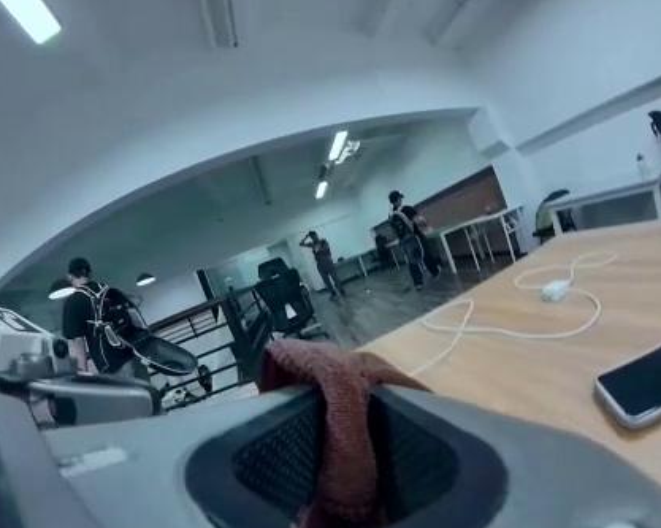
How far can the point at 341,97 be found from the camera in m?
2.120

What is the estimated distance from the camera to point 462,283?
3.038 metres

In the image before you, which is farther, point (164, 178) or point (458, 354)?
point (164, 178)

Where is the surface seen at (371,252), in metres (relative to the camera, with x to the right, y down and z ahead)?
(0.957, -0.259, 5.495)

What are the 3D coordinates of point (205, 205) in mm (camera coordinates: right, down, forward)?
(-2807, -1301, 5013)

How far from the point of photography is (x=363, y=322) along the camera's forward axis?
312.5 cm

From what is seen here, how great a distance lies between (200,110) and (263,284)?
6.140 feet

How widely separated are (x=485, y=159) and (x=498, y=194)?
0.553 meters

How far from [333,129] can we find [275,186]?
3337 mm

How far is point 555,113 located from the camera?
5.563 ft

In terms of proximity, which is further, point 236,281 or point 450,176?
point 236,281

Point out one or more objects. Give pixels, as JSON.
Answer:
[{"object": "cloth", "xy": [338, 460]}]

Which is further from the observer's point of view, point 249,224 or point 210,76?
point 249,224

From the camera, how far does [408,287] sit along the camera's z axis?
3985 millimetres

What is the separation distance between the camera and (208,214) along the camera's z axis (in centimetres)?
504.0

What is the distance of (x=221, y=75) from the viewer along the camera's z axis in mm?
1917

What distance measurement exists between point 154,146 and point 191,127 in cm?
37.7

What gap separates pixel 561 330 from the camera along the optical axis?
254mm
